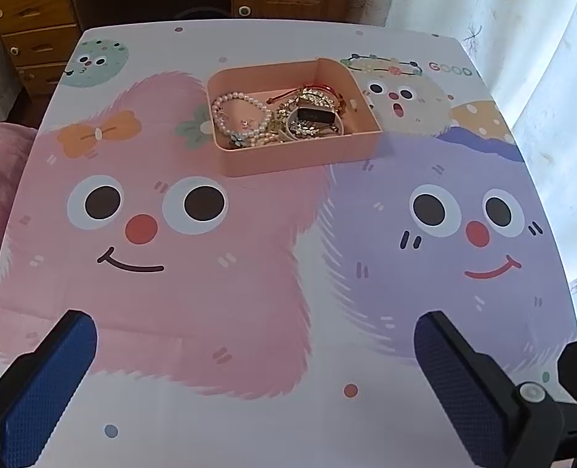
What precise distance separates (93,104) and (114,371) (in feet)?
1.117

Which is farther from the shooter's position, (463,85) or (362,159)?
(463,85)

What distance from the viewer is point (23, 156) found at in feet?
1.943

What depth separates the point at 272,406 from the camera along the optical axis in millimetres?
305

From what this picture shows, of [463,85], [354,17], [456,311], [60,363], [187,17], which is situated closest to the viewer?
[60,363]

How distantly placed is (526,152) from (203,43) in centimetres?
50.0

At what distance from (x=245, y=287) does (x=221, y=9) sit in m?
1.273

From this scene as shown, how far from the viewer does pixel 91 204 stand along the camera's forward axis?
369mm

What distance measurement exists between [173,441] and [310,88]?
0.435 m

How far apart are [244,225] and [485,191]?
11.87 inches

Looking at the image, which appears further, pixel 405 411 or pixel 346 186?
pixel 346 186

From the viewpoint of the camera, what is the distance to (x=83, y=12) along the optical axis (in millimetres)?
916

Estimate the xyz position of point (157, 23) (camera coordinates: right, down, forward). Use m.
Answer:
(-0.210, -0.341, 0.521)

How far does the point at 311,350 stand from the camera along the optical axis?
33.1cm

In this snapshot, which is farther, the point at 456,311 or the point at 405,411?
the point at 456,311

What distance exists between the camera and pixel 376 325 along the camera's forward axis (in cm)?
34.6

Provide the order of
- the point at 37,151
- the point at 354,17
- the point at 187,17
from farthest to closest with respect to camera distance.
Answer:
the point at 187,17 > the point at 354,17 > the point at 37,151

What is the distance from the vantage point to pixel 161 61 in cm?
47.8

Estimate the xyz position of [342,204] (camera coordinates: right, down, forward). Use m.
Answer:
(0.057, -0.031, 0.400)

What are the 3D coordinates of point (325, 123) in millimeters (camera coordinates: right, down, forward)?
(45, -129, 428)

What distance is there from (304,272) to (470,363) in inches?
11.01

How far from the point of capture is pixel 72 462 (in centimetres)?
25.5

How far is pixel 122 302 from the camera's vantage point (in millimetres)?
329
